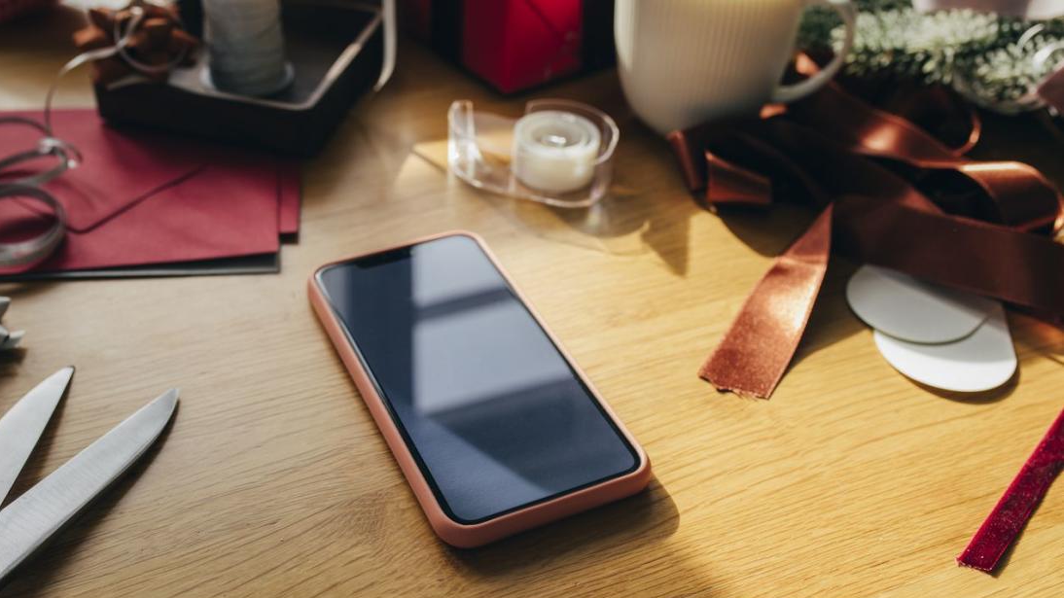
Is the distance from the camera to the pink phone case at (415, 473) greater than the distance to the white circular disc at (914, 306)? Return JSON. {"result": false}
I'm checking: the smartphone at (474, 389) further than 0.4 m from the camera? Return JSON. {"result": true}
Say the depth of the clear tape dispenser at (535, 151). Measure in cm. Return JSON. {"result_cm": 61.2}
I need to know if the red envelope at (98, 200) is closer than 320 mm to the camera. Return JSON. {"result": false}
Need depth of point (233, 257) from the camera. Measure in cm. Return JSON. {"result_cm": 58.6}
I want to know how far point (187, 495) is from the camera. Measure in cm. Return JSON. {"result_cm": 48.8}
